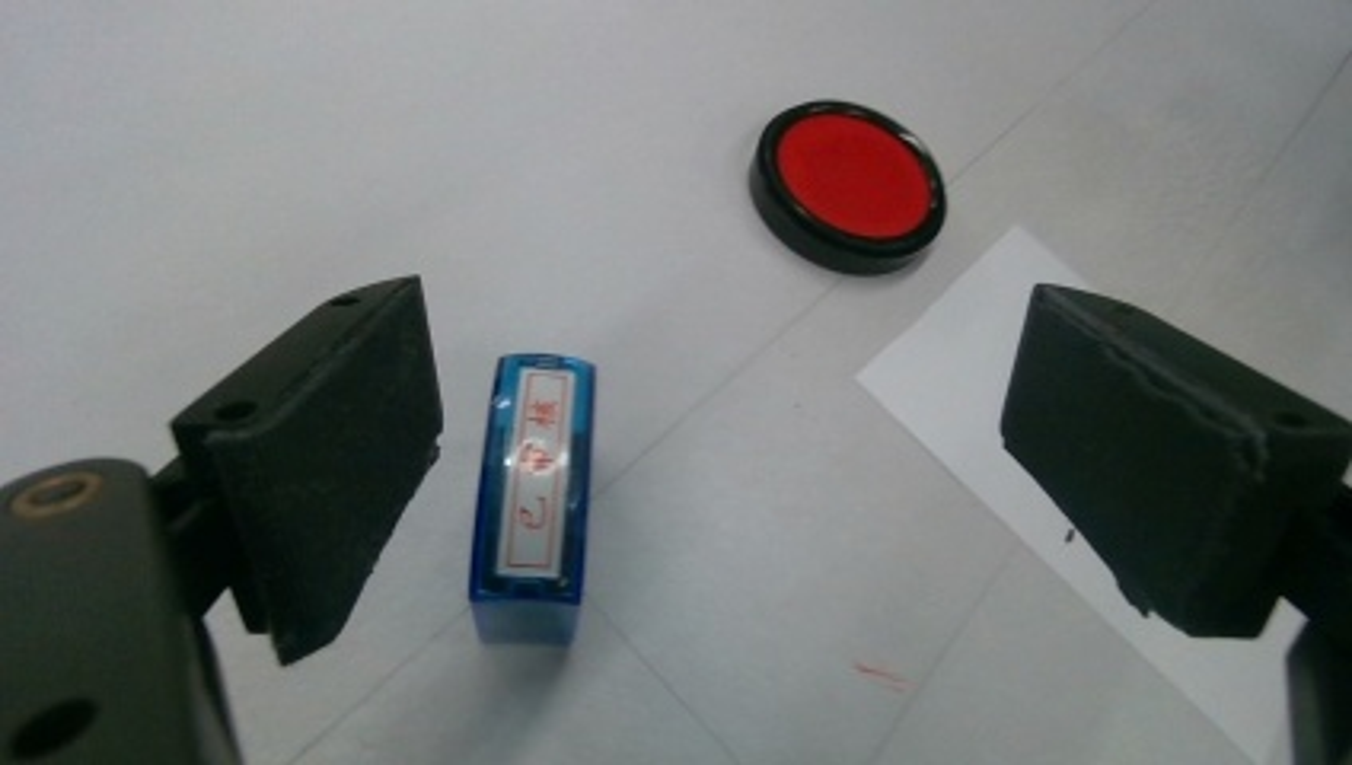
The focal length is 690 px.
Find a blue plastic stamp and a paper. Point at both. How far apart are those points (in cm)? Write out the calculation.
Blue plastic stamp: pixel (527, 565), depth ≈ 11.5 cm
Paper: pixel (935, 374), depth ≈ 22.0 cm
Offset across the image ≈ 11.2 cm
Depth offset = 22.0 − 11.5 = 10.5 cm
Distance = √(offset across the image² + depth offset²) = √(11.2² + 10.5²) = 15.4 cm
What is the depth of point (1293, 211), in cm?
30.1
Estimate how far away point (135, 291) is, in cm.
17.8
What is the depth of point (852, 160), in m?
0.239
